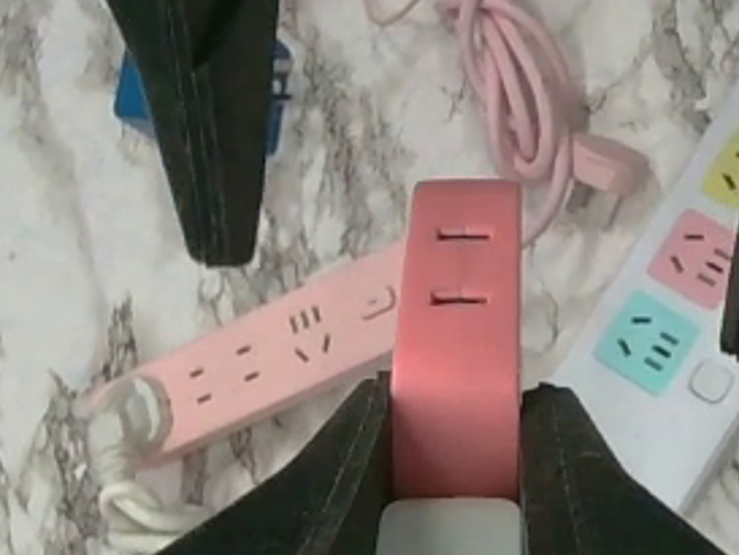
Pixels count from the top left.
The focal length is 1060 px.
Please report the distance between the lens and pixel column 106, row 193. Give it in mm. around 599 mm
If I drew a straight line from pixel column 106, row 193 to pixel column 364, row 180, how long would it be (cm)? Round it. around 15 cm
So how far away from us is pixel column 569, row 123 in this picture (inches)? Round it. around 19 in
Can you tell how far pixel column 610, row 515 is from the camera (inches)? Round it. around 4 in
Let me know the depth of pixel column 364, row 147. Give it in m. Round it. around 0.54 m
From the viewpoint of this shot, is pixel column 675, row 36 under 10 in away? no
